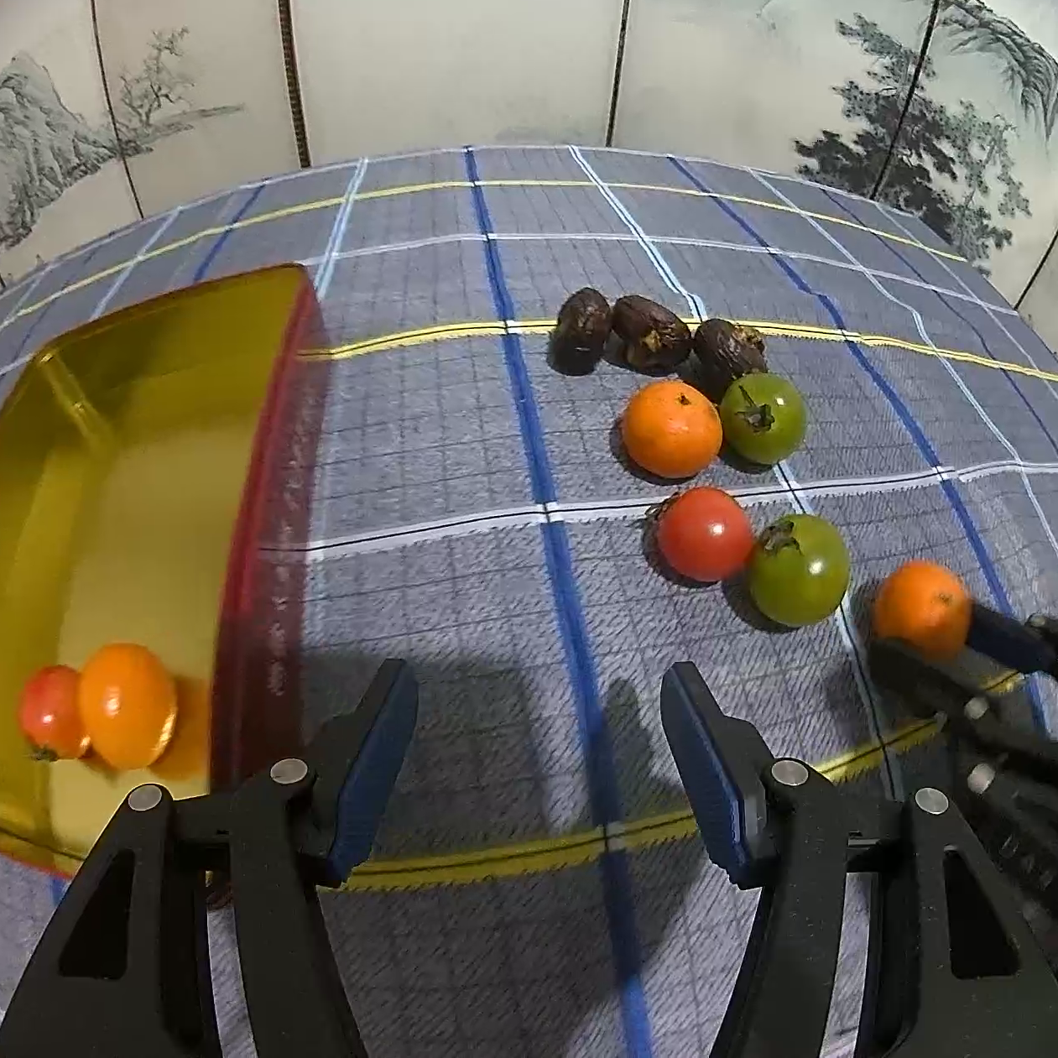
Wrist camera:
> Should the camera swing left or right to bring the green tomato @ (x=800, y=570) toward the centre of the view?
right
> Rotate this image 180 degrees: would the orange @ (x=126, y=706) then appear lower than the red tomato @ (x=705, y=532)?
no
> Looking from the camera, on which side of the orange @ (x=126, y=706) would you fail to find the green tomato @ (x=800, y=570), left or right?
left
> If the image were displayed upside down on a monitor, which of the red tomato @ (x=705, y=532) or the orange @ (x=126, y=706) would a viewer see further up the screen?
the orange
